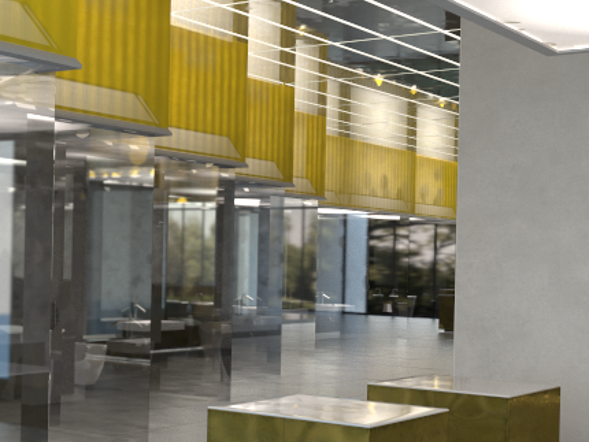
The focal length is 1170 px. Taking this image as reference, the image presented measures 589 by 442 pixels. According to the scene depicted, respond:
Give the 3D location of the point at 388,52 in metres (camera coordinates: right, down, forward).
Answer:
(1.47, -2.84, 21.32)

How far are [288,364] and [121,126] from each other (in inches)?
568

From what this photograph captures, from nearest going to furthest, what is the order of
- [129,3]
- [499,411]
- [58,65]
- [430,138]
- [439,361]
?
[58,65], [499,411], [129,3], [439,361], [430,138]

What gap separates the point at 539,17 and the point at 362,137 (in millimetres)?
25624

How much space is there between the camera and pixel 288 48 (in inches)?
814

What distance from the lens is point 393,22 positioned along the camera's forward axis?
18.7 meters

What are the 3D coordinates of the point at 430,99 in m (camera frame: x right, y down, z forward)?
(2.74, -2.60, 27.33)

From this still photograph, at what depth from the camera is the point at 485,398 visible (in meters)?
11.5

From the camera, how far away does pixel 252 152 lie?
23604 millimetres

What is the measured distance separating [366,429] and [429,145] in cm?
2940

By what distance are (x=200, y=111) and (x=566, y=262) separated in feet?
21.2

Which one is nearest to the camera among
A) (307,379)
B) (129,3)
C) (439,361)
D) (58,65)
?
(58,65)

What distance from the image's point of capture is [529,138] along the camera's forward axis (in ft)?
48.0

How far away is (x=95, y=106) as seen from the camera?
13.6 metres

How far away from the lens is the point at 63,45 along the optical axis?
9.49m

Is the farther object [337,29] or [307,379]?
[307,379]

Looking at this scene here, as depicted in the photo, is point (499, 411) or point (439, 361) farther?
point (439, 361)

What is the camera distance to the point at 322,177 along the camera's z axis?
30.1 meters

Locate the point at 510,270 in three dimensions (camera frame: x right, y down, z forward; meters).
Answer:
(2.31, 0.57, 14.66)

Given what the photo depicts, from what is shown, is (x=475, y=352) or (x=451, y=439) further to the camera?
(x=475, y=352)

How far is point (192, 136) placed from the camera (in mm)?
18545

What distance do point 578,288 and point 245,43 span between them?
7.73 m

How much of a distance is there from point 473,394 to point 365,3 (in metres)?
7.34
